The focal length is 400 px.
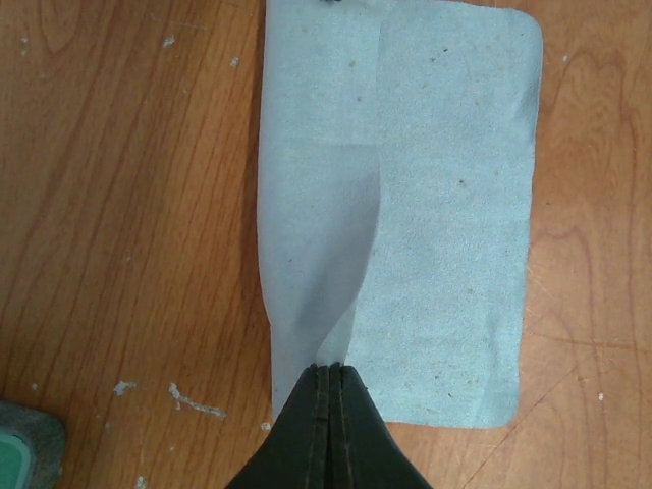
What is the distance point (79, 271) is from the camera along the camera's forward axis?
0.430 feet

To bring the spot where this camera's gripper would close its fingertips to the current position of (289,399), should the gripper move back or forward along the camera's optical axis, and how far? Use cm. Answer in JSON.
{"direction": "back", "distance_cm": 2.0}

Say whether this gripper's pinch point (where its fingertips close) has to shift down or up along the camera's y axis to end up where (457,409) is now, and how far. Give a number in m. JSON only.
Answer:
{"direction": "down", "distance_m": 0.019}

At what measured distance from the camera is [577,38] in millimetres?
133

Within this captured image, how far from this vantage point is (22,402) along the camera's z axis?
13.0 cm

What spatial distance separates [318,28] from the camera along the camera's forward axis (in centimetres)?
13.2

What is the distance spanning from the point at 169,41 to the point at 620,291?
17.3 cm

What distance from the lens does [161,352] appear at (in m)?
0.13

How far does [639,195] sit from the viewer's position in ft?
0.43

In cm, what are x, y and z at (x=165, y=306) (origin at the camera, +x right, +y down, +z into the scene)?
(-5.2, 2.0, 13.1)

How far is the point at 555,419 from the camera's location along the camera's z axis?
5.18 inches

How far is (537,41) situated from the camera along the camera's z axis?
0.13m

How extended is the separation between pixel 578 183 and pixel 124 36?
0.524 ft

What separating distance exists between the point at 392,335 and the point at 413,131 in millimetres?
68

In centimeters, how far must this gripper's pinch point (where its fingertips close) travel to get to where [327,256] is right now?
4.7

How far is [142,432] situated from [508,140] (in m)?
0.16

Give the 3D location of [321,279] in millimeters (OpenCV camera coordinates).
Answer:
(0, 11, 129)

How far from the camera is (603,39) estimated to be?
0.436 feet

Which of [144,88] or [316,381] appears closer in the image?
[316,381]

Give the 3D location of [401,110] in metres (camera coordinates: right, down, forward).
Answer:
(0.026, -0.045, 0.132)

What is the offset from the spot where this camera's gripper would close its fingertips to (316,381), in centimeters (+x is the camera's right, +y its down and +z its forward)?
(-0.3, -0.6, -1.1)

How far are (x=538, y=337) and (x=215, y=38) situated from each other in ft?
0.48

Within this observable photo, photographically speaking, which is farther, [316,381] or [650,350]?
[650,350]

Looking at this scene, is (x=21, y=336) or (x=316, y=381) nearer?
(x=316, y=381)
